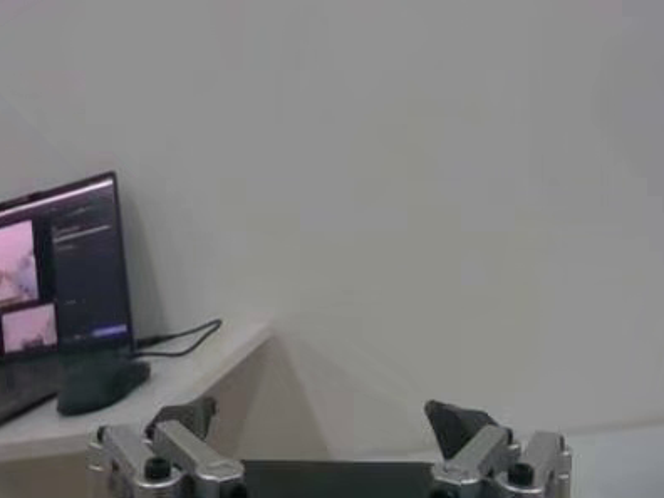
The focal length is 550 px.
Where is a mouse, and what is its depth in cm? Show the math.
Location: (96, 386)
Opposite edges: (57, 397), (148, 374)
Size in the image = √((148 − 57)² + (397 − 374)²) = 94 px
True size ≈ 8.8 cm
Distance = focal length × true size / size in the image = 550 × 8.8 / 94 = 51.5 cm
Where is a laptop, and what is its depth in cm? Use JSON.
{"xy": [29, 284], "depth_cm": 78.6}
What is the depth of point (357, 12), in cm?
67.7
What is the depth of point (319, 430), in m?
0.76
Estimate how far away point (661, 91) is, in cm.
61.1
